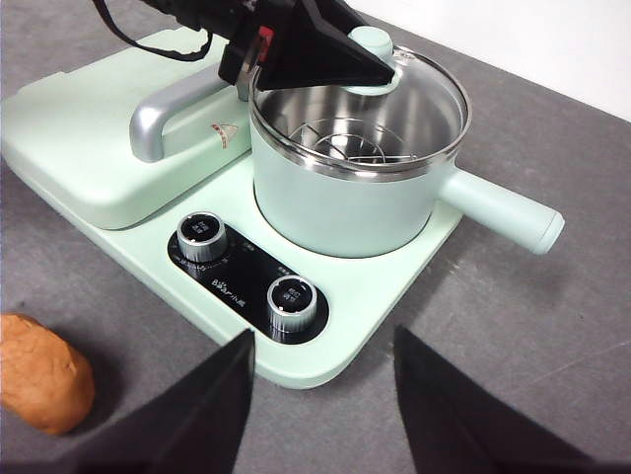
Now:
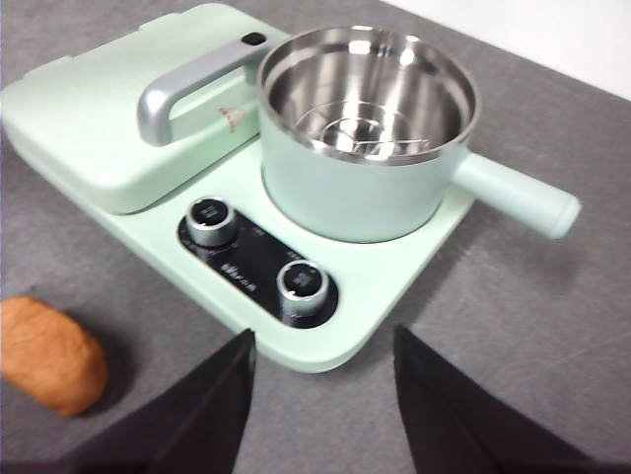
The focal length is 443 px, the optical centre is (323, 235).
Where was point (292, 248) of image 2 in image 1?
[282, 263]
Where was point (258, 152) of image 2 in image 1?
[250, 168]
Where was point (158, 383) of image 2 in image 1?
[147, 399]
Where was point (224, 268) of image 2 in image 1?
[214, 283]
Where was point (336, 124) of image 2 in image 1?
[328, 140]
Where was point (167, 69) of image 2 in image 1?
[159, 86]
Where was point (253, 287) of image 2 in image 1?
[243, 303]
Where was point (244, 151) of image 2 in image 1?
[235, 167]
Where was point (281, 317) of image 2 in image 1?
[270, 333]
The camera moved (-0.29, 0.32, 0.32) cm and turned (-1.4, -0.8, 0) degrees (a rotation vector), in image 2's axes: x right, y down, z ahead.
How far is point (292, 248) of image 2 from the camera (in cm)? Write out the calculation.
Match in image 1: (282, 263)
Lens distortion: small
Corrected for the turn = (282, 263) rotated by (1.4, 0.8, 0) degrees = (288, 252)
Parallax in x = 288 − 292 = -4 px, too small to triangulate
Estimated depth ≈ 32.5 cm
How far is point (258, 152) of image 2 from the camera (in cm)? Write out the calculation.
Match in image 1: (250, 168)
Lens distortion: small
Corrected for the turn = (250, 168) rotated by (1.4, 0.8, 0) degrees = (256, 157)
Parallax in y = 157 − 152 = 5 px, too small to triangulate
Estimated depth ≈ 38.6 cm
